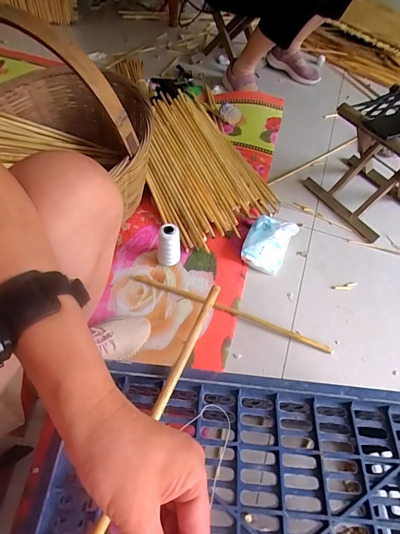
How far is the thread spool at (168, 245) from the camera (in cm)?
74.0
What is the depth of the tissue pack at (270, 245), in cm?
80.1
